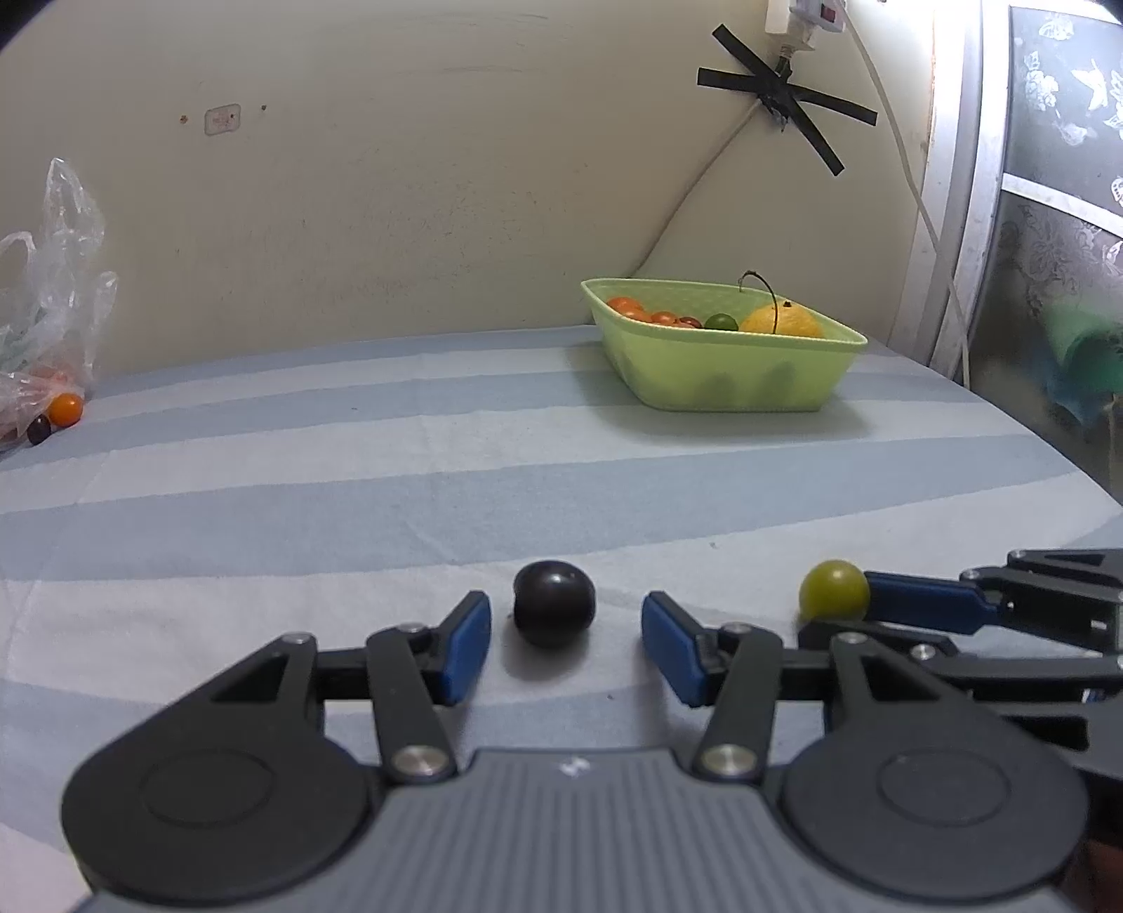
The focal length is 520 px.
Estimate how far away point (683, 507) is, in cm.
22.0
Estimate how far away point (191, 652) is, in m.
0.14
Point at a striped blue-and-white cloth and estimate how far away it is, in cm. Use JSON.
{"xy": [351, 506], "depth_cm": 20.7}
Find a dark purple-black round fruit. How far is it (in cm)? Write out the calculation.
Pixel: (553, 609)
Endpoints: (554, 560), (554, 648)
Size in pixels = 648 − 560 = 88 px
Actual size ≈ 2.7 cm
Depth = focal length × actual size / size in pixels = 520 × 2.7 / 88 = 16.0 cm
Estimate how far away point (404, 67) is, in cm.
29.7
